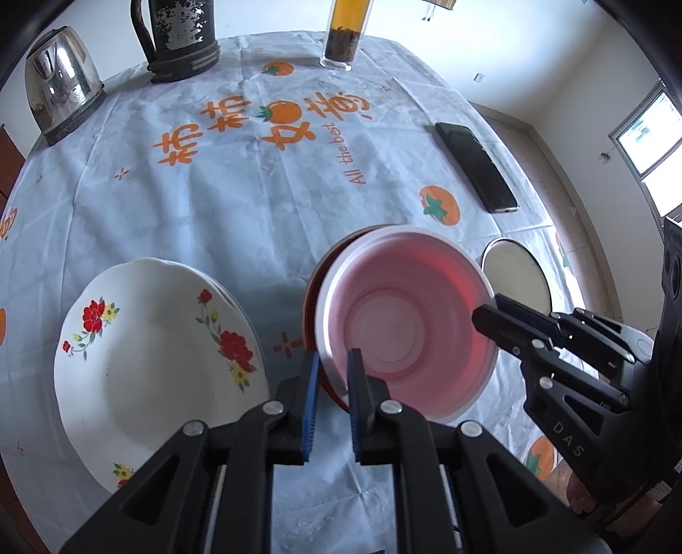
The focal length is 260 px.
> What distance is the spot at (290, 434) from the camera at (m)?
0.072 m
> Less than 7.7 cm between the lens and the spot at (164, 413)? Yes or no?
no
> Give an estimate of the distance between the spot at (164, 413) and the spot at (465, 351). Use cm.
21.5 cm
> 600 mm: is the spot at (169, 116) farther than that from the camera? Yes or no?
no
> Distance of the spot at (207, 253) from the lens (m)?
0.198 m
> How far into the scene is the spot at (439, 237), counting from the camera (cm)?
15.2 cm
